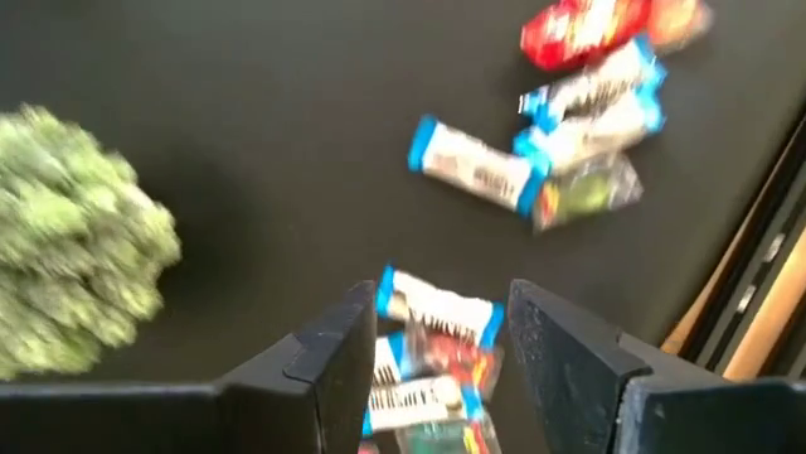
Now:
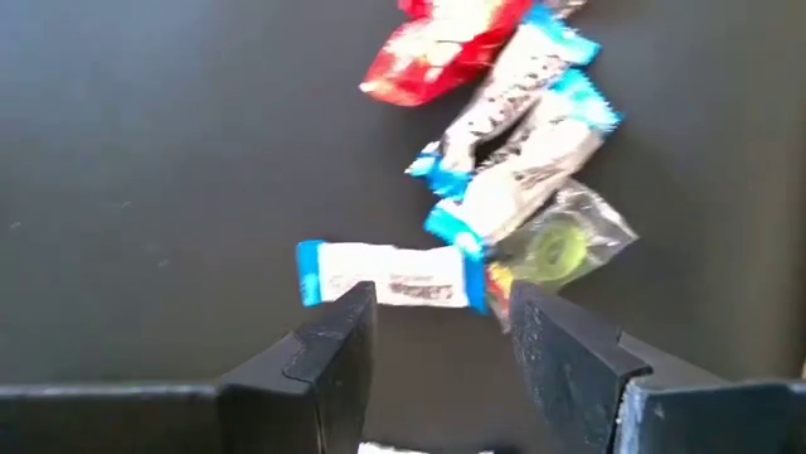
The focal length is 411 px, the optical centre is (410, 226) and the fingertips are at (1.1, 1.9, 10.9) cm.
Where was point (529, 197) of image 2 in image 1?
[589, 150]
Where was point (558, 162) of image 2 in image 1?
[616, 136]
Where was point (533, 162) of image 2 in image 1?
[600, 130]
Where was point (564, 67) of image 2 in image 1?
[642, 80]
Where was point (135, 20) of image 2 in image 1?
out of view
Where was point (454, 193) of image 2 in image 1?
[545, 128]
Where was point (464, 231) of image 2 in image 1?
[540, 154]
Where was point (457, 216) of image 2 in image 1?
[540, 143]
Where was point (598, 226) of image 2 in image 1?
[622, 184]
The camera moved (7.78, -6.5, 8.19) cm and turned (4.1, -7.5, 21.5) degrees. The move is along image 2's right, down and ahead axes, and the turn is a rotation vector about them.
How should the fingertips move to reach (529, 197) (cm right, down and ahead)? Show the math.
Same point in image 1: (589, 150)
Lens distortion: small
With the camera's turn undone = (589, 150) rotated by (-4.1, 7.5, -21.5) degrees = (614, 103)
Disparity in y = 103 - 197 = -94 px
Pixels from centre = 103 - 226 = -123 px
Depth = (focal length × move down - pixels from centre × move ahead) / disparity = (411 × (-6.5) - (-123) × 8.19) / (-94) = (-2671.5 - (-1007.37)) / (-94) = -1664.13 / (-94) = 17.7 cm
Right of the camera = (x - centre x) × depth / focal length = (529 - 410) × 17.7 / 411 = 5.1 cm
Down from the camera = (y - centre y) × depth / focal length = (197 - 226) × 17.7 / 411 = -1.2 cm
From the fingertips = (right, down, depth) - fingertips = (5.1, -1.2, 17.7) - (1.1, 1.9, 10.9) = (4.0, -3.1, 6.8) cm
If I closed now, would that point be between the fingertips? no
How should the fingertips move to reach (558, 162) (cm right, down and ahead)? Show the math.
Same point in image 1: (616, 136)
Lens distortion: small
With the camera's turn undone = (616, 136) rotated by (-4.1, 7.5, -21.5) degrees = (636, 78)
Disparity in y = 78 - 162 = -84 px
Pixels from centre = 78 - 226 = -148 px
Depth = (focal length × move down - pixels from centre × move ahead) / disparity = (411 × (-6.5) - (-148) × 8.19) / (-84) = (-2671.5 - (-1212.12)) / (-84) = -1459.38 / (-84) = 17.4 cm
Right of the camera = (x - centre x) × depth / focal length = (558 - 410) × 17.4 / 411 = 6.3 cm
Down from the camera = (y - centre y) × depth / focal length = (162 - 226) × 17.4 / 411 = -2.7 cm
From the fingertips = (right, down, depth) - fingertips = (6.3, -2.7, 17.4) - (1.1, 1.9, 10.9) = (5.2, -4.6, 6.5) cm
If I closed now, would that point be between the fingertips? no
